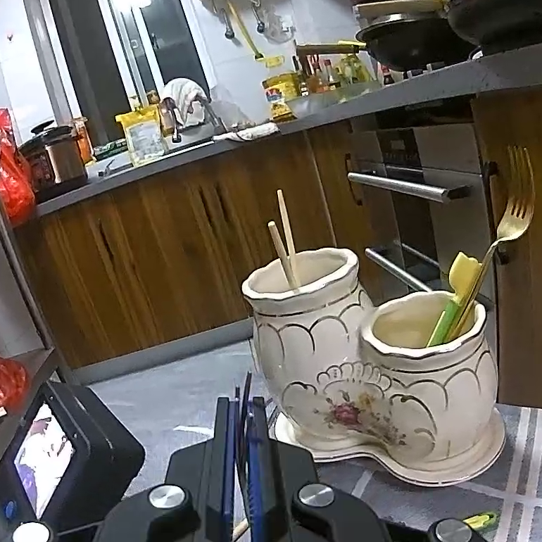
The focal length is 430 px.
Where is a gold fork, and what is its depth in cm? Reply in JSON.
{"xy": [517, 219], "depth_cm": 22.5}
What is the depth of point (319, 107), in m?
1.581
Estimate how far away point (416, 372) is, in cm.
23.0
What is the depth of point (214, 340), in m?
1.766
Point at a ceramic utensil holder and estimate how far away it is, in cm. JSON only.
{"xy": [305, 333], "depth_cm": 27.3}
